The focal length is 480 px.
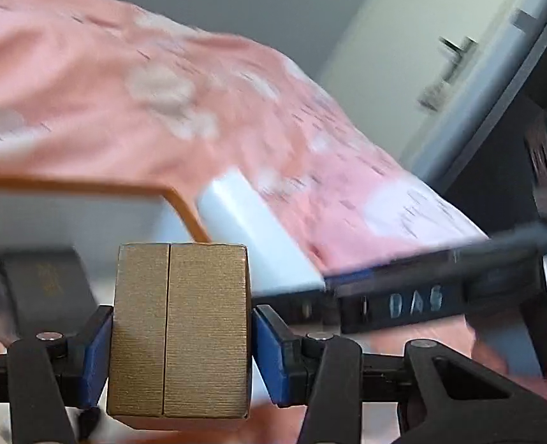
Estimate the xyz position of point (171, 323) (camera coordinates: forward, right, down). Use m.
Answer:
(0.136, -0.029, 0.030)

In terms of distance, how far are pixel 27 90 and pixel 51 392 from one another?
1.651 feet

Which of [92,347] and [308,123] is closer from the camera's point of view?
[92,347]

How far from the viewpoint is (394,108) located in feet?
7.84

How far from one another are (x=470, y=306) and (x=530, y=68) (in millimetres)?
2236

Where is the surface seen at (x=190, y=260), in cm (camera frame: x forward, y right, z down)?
(14.5, -2.5, 1.2)

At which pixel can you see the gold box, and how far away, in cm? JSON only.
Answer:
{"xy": [179, 329], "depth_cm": 13.6}

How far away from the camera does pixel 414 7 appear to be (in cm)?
229.4

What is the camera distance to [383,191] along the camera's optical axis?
0.64 m

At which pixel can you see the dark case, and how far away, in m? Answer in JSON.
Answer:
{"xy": [47, 290], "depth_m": 0.350}

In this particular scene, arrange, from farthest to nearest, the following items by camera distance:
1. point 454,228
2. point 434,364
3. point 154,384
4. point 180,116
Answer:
point 180,116 → point 454,228 → point 154,384 → point 434,364

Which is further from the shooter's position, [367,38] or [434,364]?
[367,38]

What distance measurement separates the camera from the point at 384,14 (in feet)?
7.97

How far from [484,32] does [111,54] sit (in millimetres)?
2007

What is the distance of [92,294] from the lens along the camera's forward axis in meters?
0.38

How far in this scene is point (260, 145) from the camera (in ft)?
2.93

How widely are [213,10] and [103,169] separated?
1870 millimetres

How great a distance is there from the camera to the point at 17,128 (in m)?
0.46

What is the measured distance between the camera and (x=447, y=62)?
216.7cm

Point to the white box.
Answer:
[254,239]
